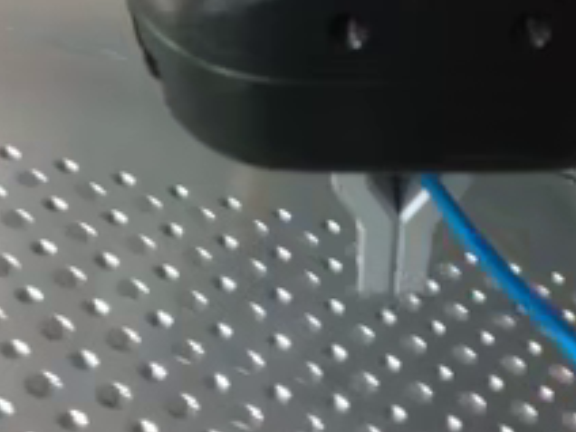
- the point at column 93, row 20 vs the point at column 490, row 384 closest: point at column 490, row 384
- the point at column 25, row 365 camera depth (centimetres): 24.4
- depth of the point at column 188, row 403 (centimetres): 25.1
